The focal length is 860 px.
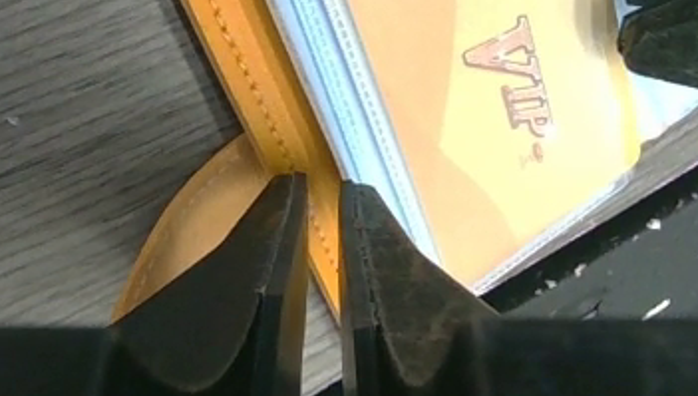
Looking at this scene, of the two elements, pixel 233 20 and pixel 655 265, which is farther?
pixel 655 265

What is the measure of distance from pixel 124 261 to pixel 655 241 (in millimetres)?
147

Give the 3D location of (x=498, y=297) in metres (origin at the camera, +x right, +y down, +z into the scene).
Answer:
(0.035, 0.023, 0.209)

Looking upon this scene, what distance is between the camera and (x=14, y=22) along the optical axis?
0.122 m

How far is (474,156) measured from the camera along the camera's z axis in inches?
6.51

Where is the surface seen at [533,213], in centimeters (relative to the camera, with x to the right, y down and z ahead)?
(3.8, 0.3, 18.0)

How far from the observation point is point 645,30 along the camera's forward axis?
0.517 feet

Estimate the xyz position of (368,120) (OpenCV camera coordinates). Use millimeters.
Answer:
(3, -14, 149)

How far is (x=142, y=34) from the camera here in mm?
133

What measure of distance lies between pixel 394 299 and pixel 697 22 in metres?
0.091

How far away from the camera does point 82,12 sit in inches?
5.01

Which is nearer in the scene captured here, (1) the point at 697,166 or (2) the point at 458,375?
(2) the point at 458,375

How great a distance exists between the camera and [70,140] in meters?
0.135

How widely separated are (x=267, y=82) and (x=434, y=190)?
40mm

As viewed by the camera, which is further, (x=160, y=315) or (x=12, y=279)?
(x=12, y=279)

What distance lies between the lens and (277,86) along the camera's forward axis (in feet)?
0.473

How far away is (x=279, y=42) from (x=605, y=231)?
0.385 feet

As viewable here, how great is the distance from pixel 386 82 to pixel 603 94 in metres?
0.055

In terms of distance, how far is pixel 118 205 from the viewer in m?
0.144

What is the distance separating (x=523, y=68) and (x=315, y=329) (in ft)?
0.221

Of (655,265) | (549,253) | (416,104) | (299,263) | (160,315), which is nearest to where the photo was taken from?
(160,315)

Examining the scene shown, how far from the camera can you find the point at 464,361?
41mm

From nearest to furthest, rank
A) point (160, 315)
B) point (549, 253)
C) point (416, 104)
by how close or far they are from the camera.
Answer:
point (160, 315) < point (416, 104) < point (549, 253)
